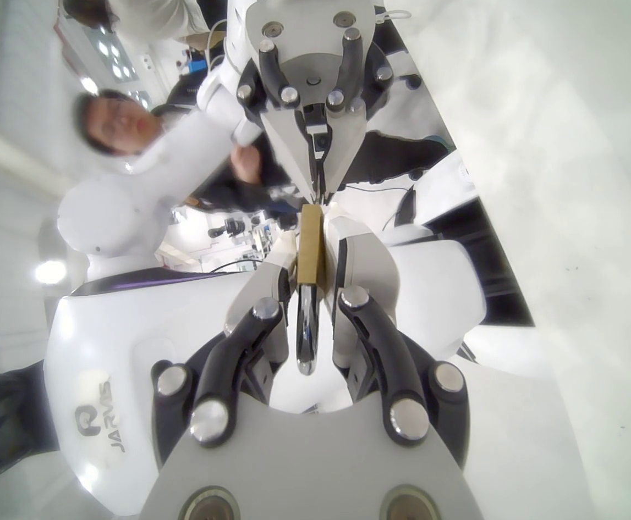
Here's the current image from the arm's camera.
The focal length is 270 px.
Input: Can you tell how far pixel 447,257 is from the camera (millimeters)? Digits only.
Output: 408
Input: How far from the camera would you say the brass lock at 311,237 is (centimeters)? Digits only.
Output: 11.0
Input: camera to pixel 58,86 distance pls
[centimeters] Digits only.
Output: 334.8
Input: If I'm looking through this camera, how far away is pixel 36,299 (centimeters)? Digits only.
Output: 371.9
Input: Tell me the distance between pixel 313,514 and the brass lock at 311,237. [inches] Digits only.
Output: 3.3
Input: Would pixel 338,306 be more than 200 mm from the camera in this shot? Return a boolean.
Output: False
